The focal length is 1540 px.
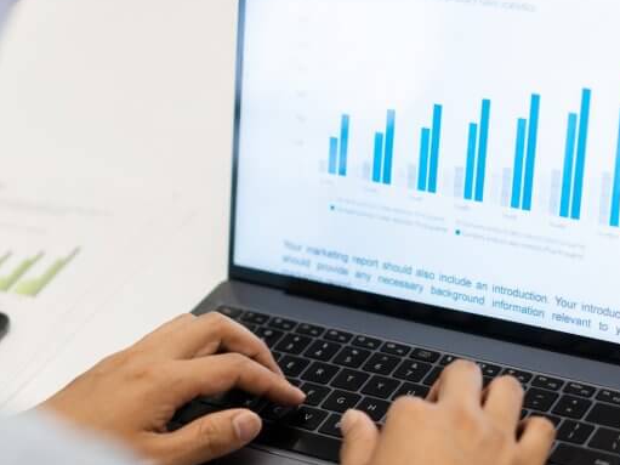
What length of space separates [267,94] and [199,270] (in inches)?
7.4

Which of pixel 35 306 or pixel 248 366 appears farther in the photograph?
pixel 35 306

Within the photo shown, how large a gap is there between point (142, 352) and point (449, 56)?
0.30m

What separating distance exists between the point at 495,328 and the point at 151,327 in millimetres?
278

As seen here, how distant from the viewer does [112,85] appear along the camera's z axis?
1.59 metres

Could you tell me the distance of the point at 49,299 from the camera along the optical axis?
49.5 inches

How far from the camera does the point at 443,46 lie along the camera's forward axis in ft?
3.59

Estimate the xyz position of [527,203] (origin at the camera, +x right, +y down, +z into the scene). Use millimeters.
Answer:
(152, -20, 1077)

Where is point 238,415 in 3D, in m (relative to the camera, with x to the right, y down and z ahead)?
(-0.05, 0.12, 0.99)

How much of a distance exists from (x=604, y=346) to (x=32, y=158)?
639 mm

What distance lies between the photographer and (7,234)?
53.0 inches

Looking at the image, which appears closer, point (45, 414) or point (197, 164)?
point (45, 414)

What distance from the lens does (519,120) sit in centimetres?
107

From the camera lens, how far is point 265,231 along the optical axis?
1.20 m

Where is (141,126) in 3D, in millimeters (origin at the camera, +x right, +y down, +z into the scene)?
(-164, -103, 1511)

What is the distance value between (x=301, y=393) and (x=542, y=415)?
163 millimetres

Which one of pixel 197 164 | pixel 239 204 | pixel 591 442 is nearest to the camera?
pixel 591 442

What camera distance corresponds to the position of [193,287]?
4.13 ft

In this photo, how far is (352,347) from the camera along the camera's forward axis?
1114mm

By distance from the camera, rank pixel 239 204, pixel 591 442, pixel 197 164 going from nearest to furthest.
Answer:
1. pixel 591 442
2. pixel 239 204
3. pixel 197 164

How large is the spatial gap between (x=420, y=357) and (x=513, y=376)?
78 mm

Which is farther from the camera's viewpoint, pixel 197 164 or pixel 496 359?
pixel 197 164

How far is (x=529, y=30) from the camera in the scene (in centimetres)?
107
